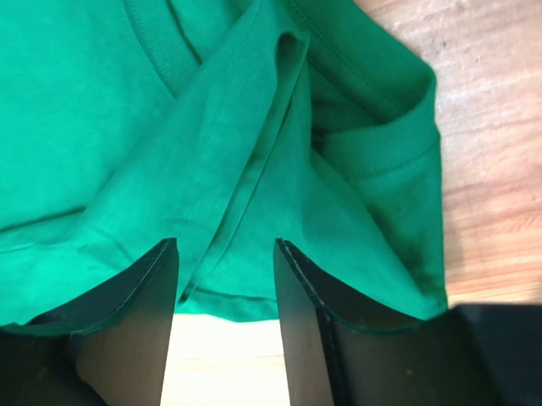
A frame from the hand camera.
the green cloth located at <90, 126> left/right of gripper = left
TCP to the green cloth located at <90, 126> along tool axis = 7.9 centimetres
